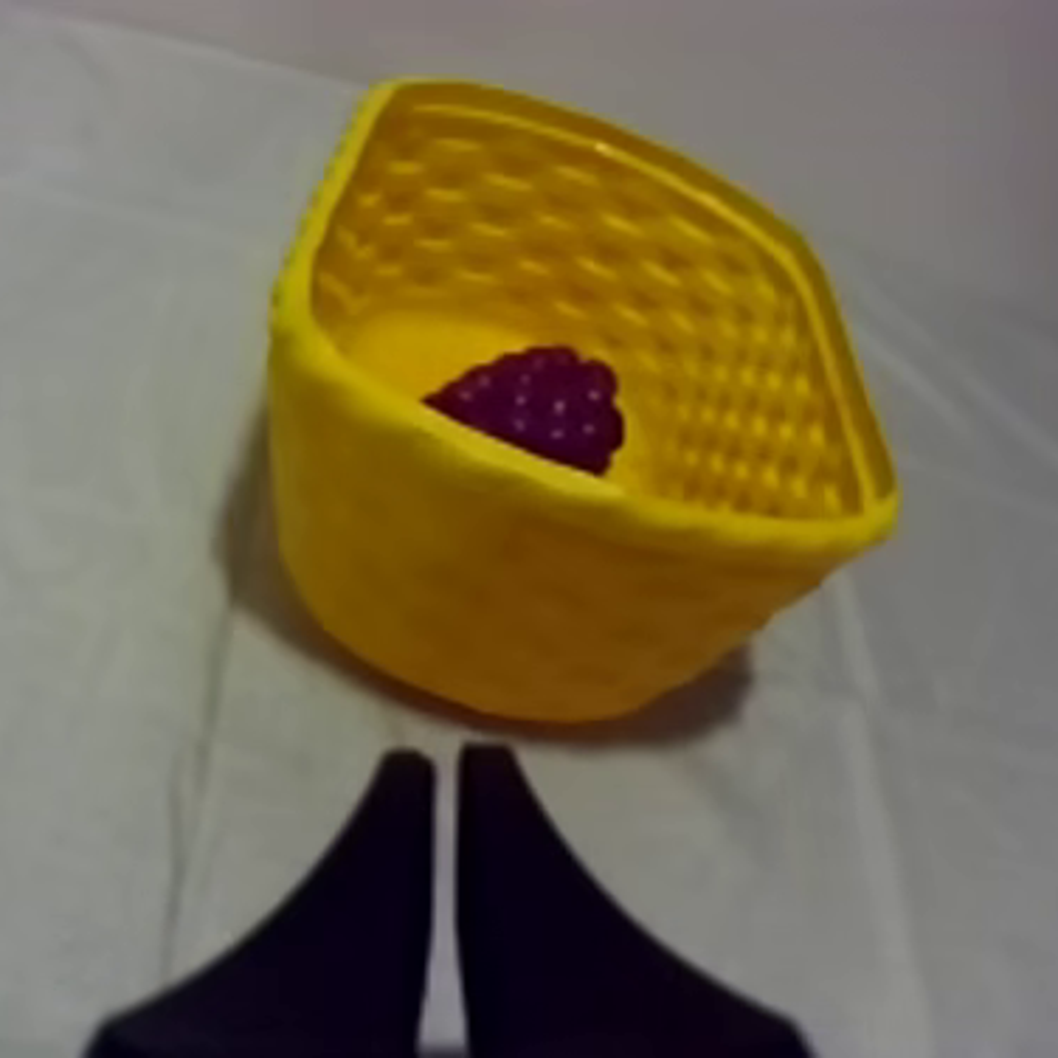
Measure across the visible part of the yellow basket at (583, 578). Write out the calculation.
Actual size ≈ 15.8 cm
Edges: (271, 303), (856, 554)
Apparent size = sqrt((856 - 271)^2 + (554 - 303)^2) = 637 px
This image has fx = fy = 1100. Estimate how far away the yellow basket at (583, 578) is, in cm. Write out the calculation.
Distance from the camera = focal length * actual size / apparent size = 1100 * 15.8 / 637 = 27.3 cm
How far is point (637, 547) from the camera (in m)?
0.251
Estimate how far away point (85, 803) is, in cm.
26.5
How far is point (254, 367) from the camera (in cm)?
40.2
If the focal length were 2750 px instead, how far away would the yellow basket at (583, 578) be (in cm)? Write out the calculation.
Distance from the camera = focal length * actual size / apparent size = 2750 * 15.8 / 637 = 68.2 cm
